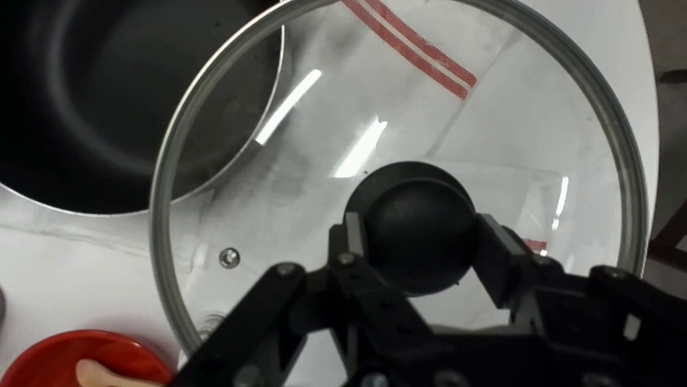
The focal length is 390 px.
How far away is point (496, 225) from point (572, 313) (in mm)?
61

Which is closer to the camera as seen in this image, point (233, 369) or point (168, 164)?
point (233, 369)

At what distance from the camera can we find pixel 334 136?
0.372 m

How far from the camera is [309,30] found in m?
0.361

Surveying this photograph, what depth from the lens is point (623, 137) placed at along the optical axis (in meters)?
0.201

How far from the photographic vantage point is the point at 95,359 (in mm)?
381

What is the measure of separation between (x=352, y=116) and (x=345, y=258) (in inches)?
10.34

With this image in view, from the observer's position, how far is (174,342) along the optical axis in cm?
39.0

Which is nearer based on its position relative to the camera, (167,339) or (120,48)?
(120,48)

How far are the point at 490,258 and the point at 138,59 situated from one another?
0.351 m

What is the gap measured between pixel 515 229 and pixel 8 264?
1.607 feet

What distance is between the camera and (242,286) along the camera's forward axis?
0.387 meters

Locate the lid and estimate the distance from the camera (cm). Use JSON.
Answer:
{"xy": [300, 215], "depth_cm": 37.9}

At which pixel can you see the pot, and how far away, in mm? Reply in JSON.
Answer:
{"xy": [108, 108], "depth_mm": 357}

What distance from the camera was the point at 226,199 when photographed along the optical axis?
37.5cm

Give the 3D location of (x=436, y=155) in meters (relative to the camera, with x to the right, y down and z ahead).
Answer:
(0.087, -0.038, 0.378)

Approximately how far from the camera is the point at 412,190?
6.43 inches

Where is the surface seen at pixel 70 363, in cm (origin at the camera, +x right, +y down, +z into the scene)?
(-26.3, 16.0, 37.6)

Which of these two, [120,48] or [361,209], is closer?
[361,209]
